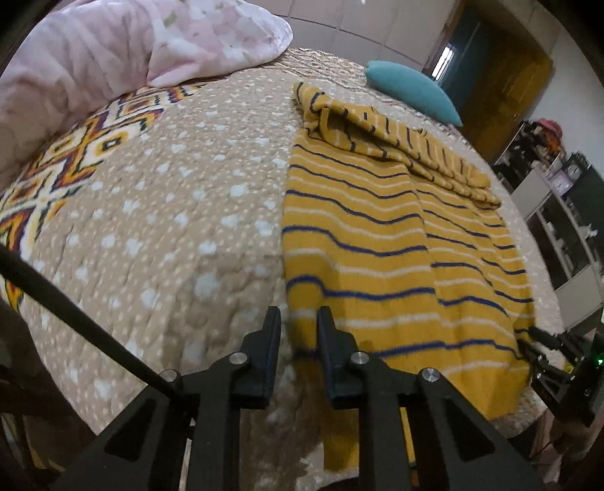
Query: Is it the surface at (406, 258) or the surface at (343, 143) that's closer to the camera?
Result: The surface at (406, 258).
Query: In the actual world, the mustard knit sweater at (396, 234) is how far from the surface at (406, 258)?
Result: 3.0 cm.
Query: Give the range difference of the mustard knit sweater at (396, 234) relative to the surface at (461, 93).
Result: -188.3 cm.
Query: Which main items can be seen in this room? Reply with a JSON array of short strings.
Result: ["bed", "yellow garment", "teal pillow", "pink floral bedding", "multicolored patterned textile", "wooden door", "shelving unit", "black grippers"]
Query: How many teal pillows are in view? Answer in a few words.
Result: Just one
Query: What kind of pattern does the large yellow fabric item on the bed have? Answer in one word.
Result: Striped
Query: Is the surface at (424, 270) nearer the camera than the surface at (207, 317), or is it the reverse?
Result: The surface at (207, 317).
